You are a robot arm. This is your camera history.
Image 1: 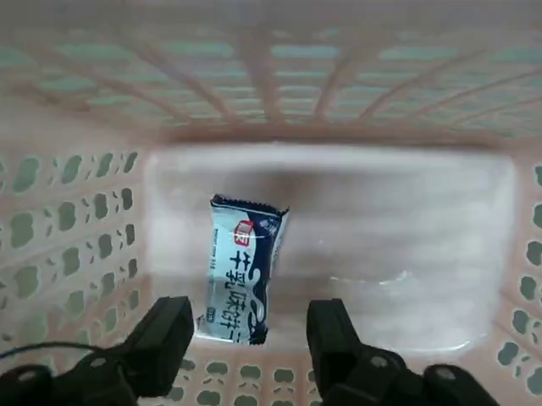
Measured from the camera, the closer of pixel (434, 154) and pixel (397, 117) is pixel (397, 117).
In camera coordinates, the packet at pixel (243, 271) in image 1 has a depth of 19.9 centimeters.
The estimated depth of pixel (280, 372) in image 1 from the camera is 21.6 centimeters.
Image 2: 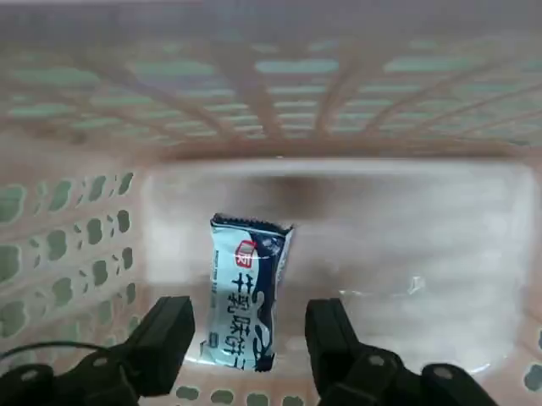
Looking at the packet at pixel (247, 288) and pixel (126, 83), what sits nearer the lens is pixel (126, 83).
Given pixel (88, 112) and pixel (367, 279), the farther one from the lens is pixel (367, 279).
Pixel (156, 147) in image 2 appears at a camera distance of 17.5 centimeters.
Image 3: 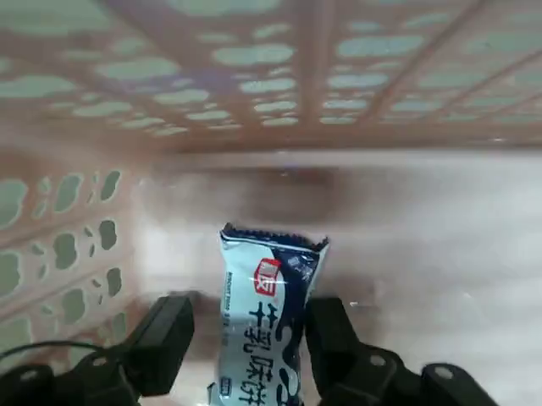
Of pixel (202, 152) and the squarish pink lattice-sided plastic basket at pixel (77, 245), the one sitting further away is pixel (202, 152).
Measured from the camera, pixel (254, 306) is 14.4 centimeters away.
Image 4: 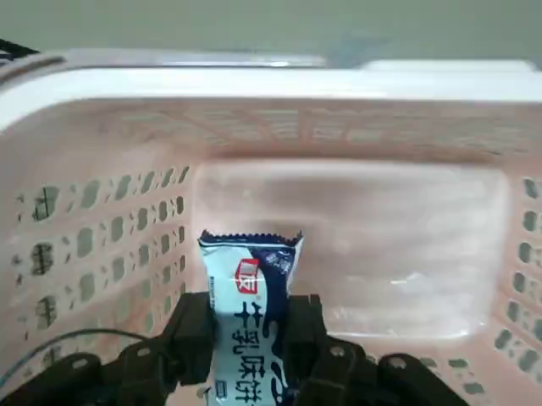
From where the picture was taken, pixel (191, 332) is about 10.9 centimeters away.
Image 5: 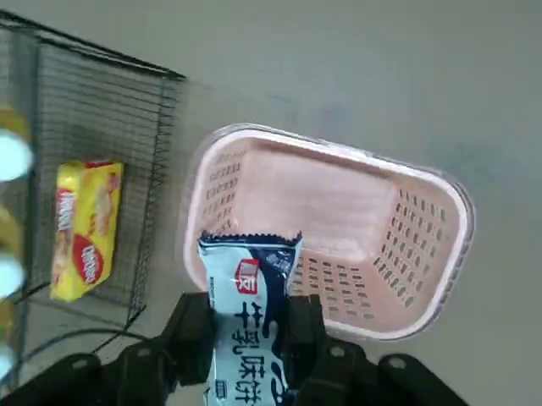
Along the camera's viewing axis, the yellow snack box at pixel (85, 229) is 46.8 centimeters out.
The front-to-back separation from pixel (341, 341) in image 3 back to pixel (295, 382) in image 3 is 4.1 centimeters.
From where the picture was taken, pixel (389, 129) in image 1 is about 18.1 centimeters away.
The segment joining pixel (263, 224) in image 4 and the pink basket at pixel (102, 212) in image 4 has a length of 12.6 centimeters.
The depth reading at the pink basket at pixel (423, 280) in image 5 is 37.6 centimeters.
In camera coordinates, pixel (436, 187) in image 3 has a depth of 14.9 centimeters.
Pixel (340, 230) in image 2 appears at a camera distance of 20.0 centimeters.
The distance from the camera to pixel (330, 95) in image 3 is 8.5 centimeters.
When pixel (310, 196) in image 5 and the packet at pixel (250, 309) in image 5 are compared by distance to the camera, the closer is the packet at pixel (250, 309) in image 5.
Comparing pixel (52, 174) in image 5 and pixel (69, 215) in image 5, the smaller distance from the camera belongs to pixel (69, 215) in image 5.
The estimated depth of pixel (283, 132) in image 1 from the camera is 19.5 centimeters.
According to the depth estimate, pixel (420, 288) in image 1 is 21.9 centimeters from the camera.
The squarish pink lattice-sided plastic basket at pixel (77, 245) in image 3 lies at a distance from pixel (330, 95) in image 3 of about 10.9 centimeters.
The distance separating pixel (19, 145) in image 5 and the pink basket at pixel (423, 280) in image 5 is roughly 41.7 centimeters.
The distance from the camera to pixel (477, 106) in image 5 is 46.2 centimeters.
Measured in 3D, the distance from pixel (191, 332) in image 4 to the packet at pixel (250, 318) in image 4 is 2.5 centimeters.
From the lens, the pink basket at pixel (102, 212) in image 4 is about 15.1 centimeters away.
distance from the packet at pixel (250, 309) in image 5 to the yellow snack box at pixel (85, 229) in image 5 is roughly 43.1 centimeters
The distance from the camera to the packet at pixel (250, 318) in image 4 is 12.5 centimeters.
